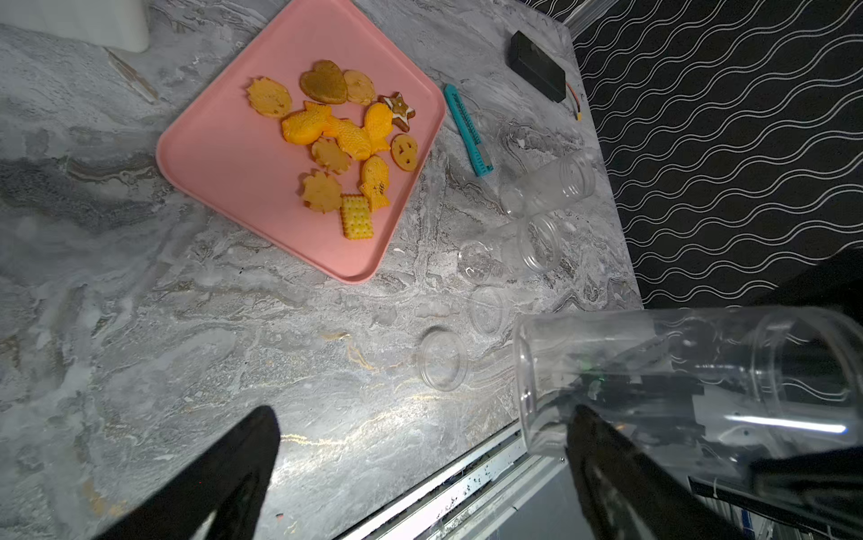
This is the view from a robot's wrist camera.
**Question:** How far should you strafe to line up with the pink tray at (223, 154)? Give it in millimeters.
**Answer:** left by 191 mm

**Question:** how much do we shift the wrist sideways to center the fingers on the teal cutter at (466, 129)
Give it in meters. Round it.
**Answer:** right by 0.06 m

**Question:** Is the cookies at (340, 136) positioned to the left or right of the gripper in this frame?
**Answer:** left

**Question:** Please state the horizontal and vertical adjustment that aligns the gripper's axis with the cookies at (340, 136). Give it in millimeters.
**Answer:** left by 96 mm, up by 46 mm

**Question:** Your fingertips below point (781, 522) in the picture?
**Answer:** no

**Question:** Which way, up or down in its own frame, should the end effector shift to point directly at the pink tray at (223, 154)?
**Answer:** up

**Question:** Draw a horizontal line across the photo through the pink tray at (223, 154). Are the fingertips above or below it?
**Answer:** below

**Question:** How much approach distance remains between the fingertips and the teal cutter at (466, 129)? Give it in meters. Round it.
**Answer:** 0.43 m

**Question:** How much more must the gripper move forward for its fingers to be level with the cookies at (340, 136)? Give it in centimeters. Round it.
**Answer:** 30 cm

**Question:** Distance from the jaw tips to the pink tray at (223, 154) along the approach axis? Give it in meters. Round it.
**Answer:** 0.23 m

